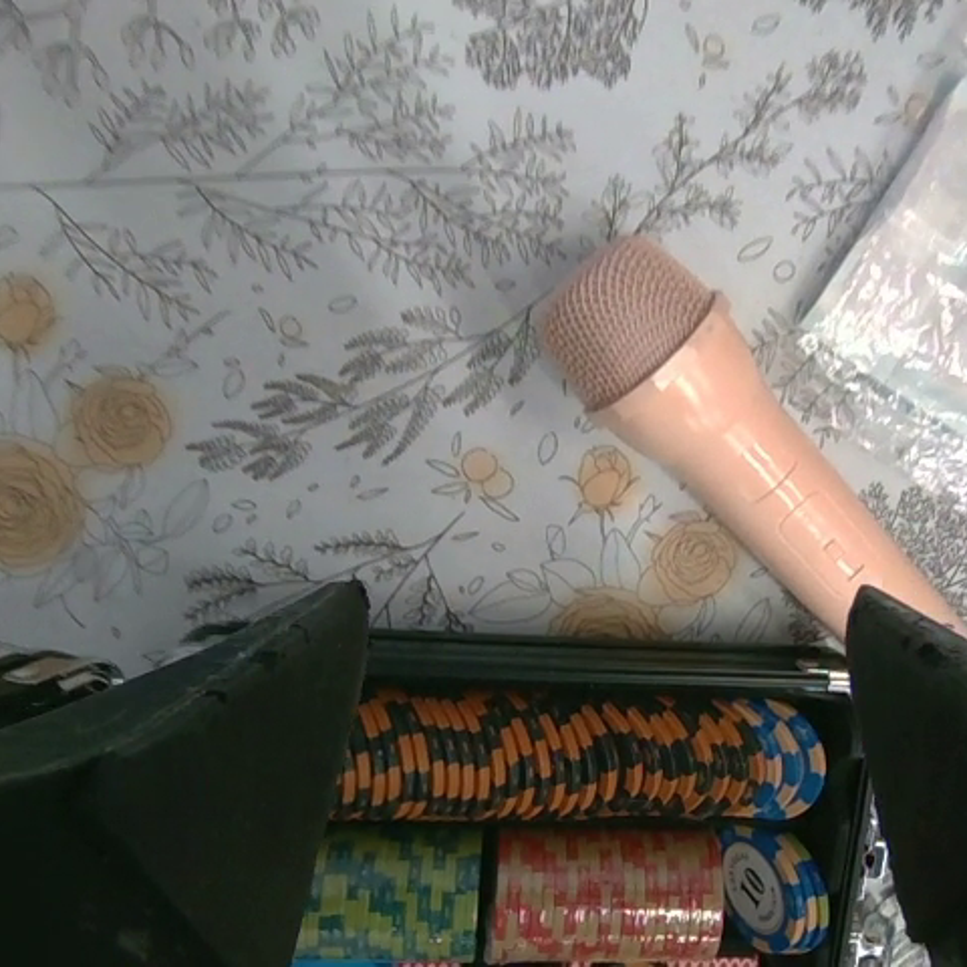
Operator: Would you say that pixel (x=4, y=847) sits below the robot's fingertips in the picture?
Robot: yes
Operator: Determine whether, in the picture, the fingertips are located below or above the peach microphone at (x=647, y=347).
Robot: below
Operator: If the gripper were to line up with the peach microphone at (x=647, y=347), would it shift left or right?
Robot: right
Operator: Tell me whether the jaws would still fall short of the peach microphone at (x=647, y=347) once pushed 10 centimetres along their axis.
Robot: no
